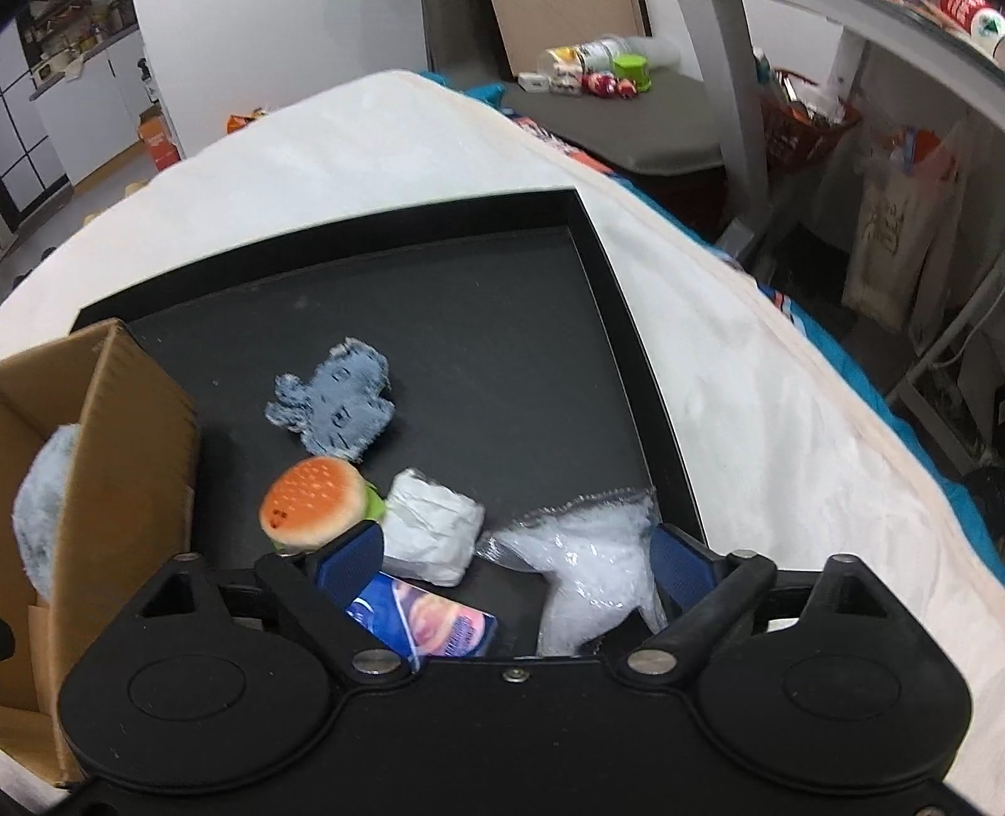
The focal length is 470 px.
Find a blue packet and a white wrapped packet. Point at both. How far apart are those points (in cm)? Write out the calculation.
Blue packet: pixel (434, 628), depth ≈ 16.2 cm
White wrapped packet: pixel (431, 527), depth ≈ 17.7 cm
Difference across the image ≈ 3.7 cm
Depth difference = 17.7 − 16.2 = 1.5 cm
Distance = √(difference across the image² + depth difference²) = √(3.7² + 1.5²) = 4.0 cm
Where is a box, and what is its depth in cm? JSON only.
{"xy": [126, 452], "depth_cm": 14.5}
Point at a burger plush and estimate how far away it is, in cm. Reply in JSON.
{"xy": [313, 502], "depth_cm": 17.1}
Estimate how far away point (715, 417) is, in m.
0.225
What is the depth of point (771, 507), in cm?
19.8
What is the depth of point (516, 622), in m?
0.179
